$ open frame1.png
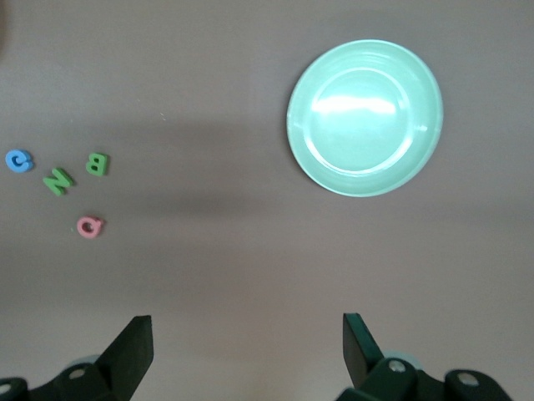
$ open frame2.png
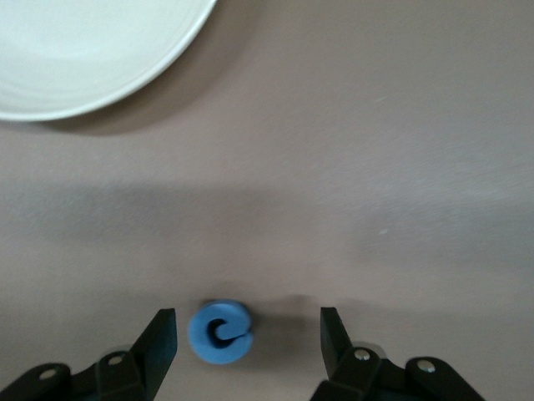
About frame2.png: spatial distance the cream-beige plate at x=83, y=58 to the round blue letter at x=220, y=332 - 16.6 cm
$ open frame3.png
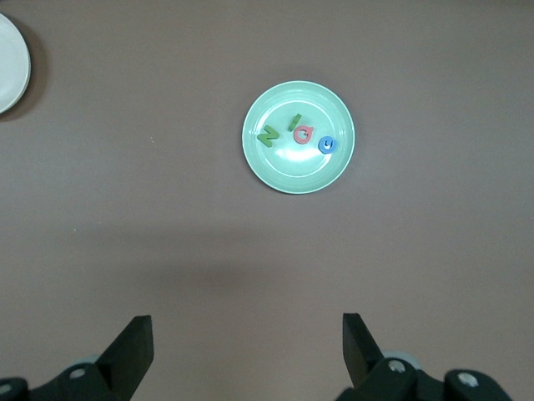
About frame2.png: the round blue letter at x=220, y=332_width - 3.3 cm
